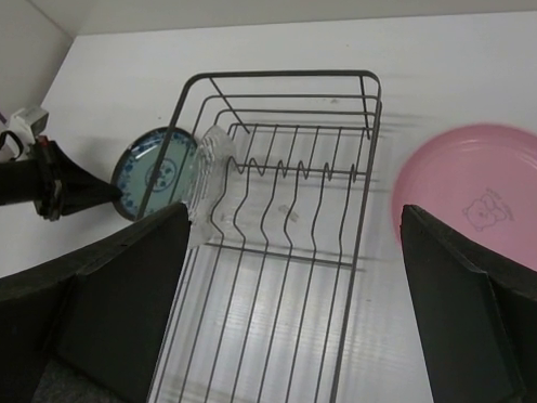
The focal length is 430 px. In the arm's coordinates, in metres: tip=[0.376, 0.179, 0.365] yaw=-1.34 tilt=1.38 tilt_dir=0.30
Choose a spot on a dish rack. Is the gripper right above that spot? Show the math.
Dish rack: pixel (370, 163)
Where the gripper would land: (413, 329)
Error right in the picture ≈ -0.020 m
Error up in the picture ≈ 0.162 m
Picture right, in the arm's axes = (cos(yaw), sin(yaw)) = (cos(-1.34), sin(-1.34)) = (0.229, -0.973)
Picture up, in the arm's axes = (-sin(yaw), cos(yaw)) = (0.973, 0.229)
Move = error right · picture right + error up · picture up = -0.020 · (0.229, -0.973) + 0.162 · (0.973, 0.229) = (0.153, 0.057) m
Target = tip + move = (0.376, 0.179) + (0.153, 0.057) = (0.529, 0.236) m
Distance to move = √(0.153² + 0.057²) = 0.163 m
Lined up (within 0.02 m)? 0.163 ≥ 0.02, so no
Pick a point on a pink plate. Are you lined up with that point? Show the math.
Pink plate: pixel (500, 200)
Where the gripper would land: (413, 329)
Error right in the picture ≈ 0.107 m
Error up in the picture ≈ 0.128 m
Picture right, in the arm's axes = (cos(yaw), sin(yaw)) = (cos(-1.34), sin(-1.34)) = (0.229, -0.973)
Picture up, in the arm's axes = (-sin(yaw), cos(yaw)) = (0.973, 0.229)
Move = error right · picture right + error up · picture up = 0.107 · (0.229, -0.973) + 0.128 · (0.973, 0.229) = (0.149, -0.075) m
Target = tip + move = (0.376, 0.179) + (0.149, -0.075) = (0.525, 0.104) m
Distance to move = √(0.149² + (-0.075)²) = 0.167 m
Lined up (within 0.02 m)? 0.167 ≥ 0.02, so no
